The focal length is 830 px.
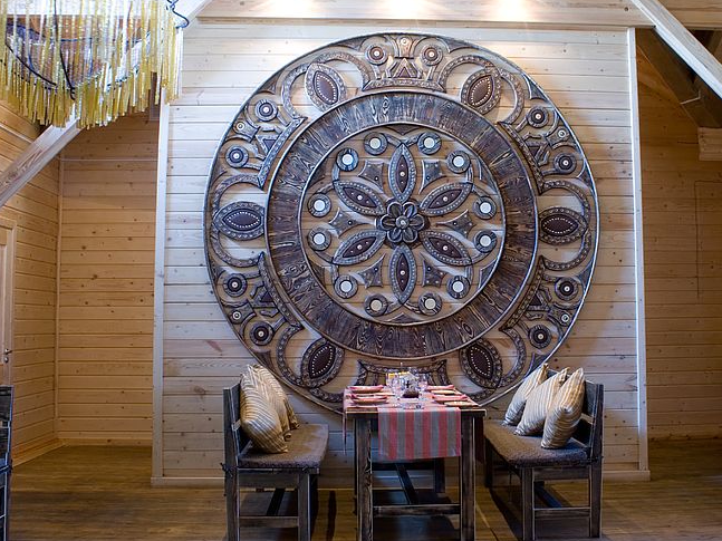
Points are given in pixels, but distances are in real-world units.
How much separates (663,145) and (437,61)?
3143 mm

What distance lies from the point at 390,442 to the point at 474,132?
94.9 inches

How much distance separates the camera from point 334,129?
5.66 meters

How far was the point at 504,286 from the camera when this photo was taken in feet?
18.4

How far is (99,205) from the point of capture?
780cm

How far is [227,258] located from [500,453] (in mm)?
2301

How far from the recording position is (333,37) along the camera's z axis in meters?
5.79

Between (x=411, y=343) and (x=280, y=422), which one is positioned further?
(x=411, y=343)

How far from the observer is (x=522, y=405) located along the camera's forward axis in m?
5.18

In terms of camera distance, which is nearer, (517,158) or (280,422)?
(280,422)

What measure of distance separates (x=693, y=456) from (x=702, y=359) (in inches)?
54.4

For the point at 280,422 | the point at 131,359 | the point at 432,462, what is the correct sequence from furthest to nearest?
the point at 131,359
the point at 432,462
the point at 280,422

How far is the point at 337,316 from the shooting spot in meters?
5.59

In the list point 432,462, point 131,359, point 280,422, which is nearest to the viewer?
point 280,422

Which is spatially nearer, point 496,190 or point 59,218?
point 496,190

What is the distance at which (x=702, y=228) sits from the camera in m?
7.76

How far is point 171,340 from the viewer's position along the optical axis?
5.65 m

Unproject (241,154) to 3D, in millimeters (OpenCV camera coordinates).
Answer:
(-808, -790, 5681)

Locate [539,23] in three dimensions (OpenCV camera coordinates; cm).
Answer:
(126, -174, 573)

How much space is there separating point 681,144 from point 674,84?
108 centimetres

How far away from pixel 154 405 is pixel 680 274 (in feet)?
16.3

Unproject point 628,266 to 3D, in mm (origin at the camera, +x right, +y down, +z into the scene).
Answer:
(1868, -30, 5653)

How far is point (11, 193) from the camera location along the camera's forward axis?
5678 millimetres
